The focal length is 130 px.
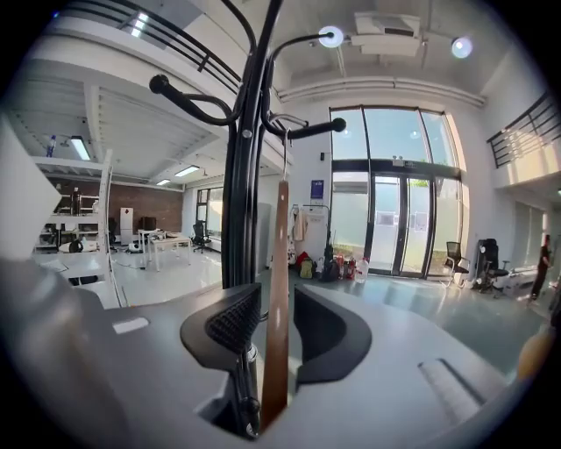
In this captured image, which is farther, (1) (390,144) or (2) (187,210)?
(2) (187,210)

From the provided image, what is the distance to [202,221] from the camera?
16.062ft

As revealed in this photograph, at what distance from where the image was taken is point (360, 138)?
279.5 cm

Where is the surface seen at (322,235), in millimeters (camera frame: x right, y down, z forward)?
(984, 338, 2959)

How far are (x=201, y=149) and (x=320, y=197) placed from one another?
8.994 feet

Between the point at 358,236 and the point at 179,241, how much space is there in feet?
14.86

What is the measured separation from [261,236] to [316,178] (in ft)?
6.48

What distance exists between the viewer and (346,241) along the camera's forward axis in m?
2.98

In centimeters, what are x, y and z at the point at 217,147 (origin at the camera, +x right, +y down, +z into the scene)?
(-133.0, -158.0, 250.6)

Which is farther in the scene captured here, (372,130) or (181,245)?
(181,245)

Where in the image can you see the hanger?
(277, 289)

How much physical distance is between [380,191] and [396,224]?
88.0 cm

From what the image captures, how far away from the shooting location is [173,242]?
112.16 inches

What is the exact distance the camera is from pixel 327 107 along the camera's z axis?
2926 mm

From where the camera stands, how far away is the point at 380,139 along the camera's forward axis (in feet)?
8.38

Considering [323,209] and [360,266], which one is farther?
[323,209]

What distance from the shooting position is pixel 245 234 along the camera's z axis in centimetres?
19.6

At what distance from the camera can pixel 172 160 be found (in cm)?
265.0
